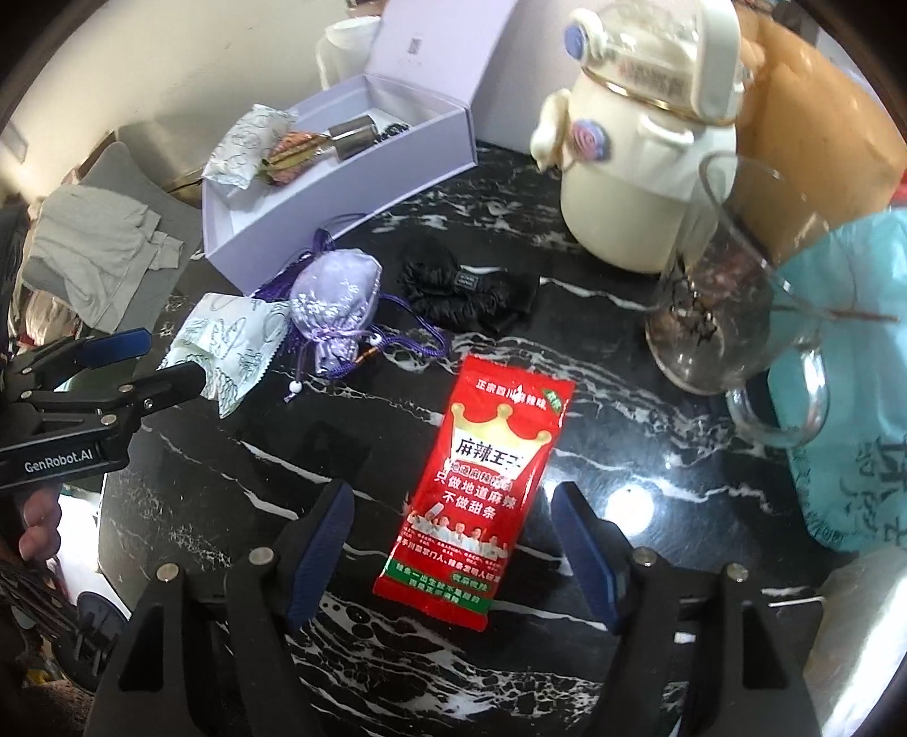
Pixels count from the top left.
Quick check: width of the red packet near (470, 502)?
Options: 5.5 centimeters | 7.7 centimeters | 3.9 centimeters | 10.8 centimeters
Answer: 5.5 centimeters
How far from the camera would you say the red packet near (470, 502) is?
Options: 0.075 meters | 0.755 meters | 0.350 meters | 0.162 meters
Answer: 0.162 meters
